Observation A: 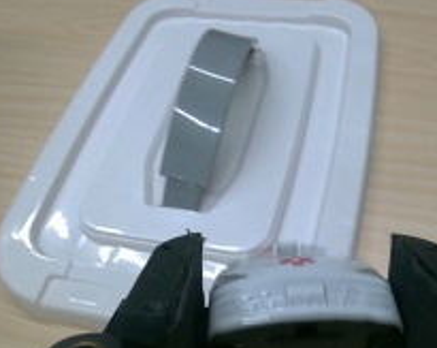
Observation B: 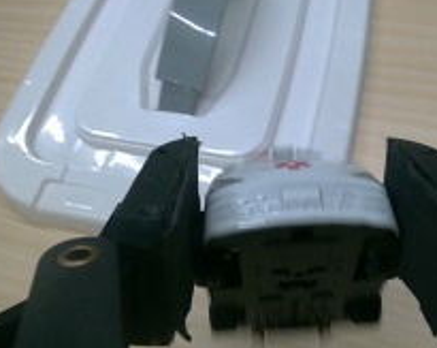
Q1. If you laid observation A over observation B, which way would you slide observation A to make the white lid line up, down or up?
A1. up

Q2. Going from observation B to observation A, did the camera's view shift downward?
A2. no

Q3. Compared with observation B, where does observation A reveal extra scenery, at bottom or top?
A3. top

